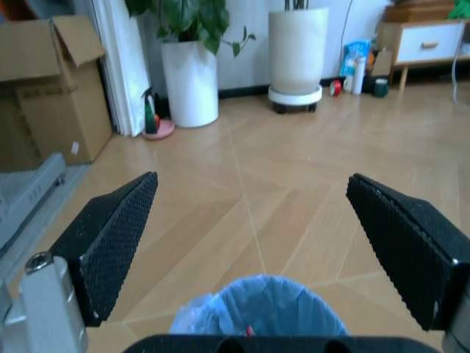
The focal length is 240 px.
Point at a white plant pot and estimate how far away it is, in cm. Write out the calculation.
Pixel: (189, 65)
Edges: (166, 86), (216, 82)
Apparent size = sqrt((216 - 166)^2 + (86 - 82)^2) = 50 px
Actual size: about 34.4 cm
Depth = focal length * actual size / apparent size = 240 * 34.4 / 50 = 165.1 cm
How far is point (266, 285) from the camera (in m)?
0.405
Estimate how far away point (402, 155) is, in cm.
122.6
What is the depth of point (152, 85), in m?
1.919
